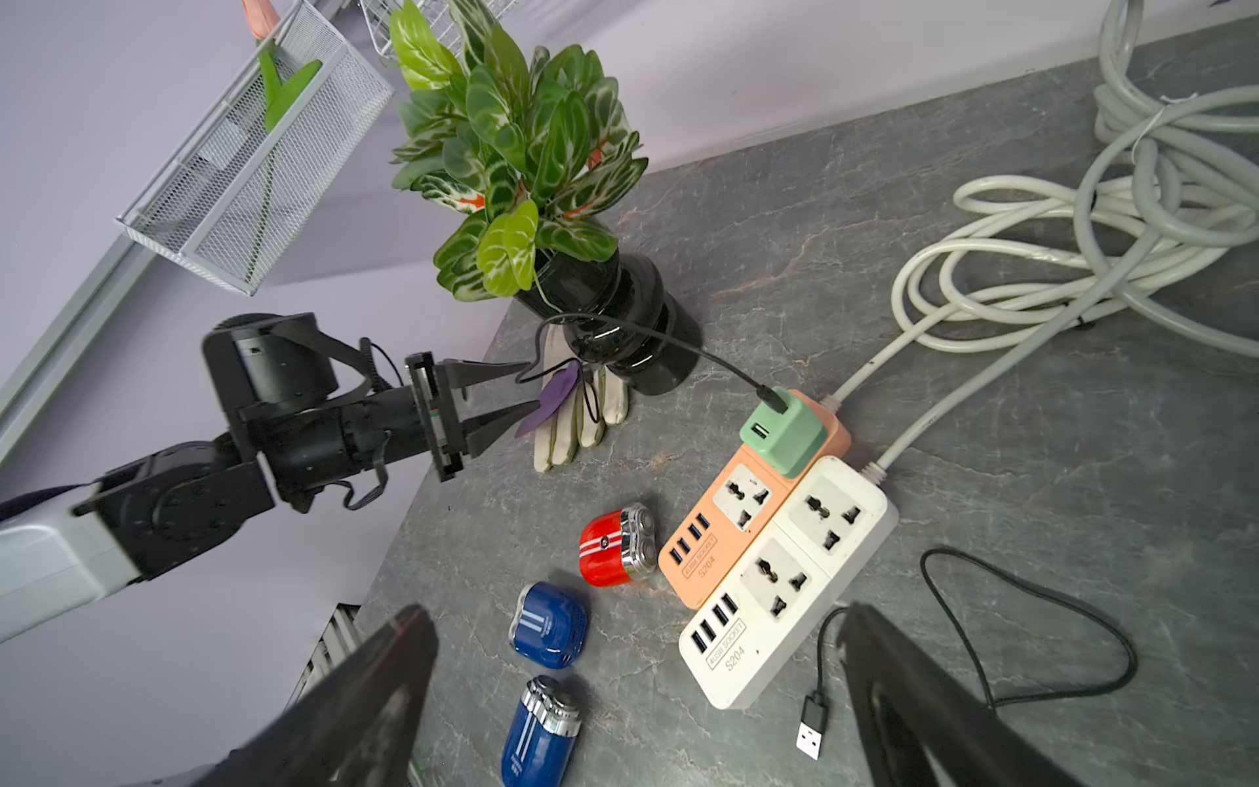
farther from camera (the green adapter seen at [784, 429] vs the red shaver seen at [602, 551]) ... red shaver
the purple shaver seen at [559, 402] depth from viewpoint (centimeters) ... 51.6
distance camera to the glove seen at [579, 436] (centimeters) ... 47.2
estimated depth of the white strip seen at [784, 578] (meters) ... 0.274
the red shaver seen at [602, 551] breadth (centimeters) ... 7.1
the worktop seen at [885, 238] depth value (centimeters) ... 36.2
